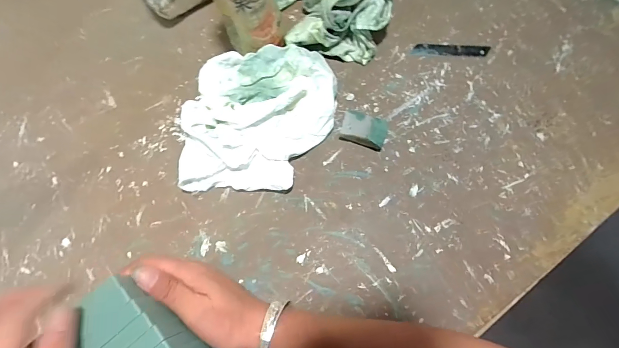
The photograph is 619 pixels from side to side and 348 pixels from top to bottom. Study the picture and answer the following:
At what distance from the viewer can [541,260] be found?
36.1 cm

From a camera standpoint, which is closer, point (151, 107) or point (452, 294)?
point (452, 294)

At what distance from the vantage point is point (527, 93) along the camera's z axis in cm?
42.3

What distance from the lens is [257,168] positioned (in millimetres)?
407

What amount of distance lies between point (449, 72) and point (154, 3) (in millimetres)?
395

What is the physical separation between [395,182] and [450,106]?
12.6 cm

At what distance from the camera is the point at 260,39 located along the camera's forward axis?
40.6 cm

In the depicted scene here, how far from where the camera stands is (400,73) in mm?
442

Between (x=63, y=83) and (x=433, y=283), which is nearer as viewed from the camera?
(x=433, y=283)

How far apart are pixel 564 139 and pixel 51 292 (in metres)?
0.522

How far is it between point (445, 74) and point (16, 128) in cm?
58.0

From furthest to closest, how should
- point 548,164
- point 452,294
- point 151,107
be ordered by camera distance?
point 151,107
point 548,164
point 452,294

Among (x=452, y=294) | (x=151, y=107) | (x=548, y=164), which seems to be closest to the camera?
(x=452, y=294)

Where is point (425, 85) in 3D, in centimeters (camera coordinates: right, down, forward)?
(15.0, -11.4, 43.4)

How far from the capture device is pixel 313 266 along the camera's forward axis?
1.232 ft

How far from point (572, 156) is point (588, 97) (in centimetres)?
8.9

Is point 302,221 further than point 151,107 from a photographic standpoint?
No

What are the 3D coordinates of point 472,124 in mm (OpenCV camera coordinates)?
(202, -61, 415)

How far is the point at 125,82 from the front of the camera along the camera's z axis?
0.462 meters

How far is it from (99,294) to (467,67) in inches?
18.42

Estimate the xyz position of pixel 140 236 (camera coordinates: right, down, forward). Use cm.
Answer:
(-20.2, 7.4, 39.9)

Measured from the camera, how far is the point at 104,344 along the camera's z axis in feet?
0.749

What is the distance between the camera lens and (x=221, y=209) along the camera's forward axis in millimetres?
403
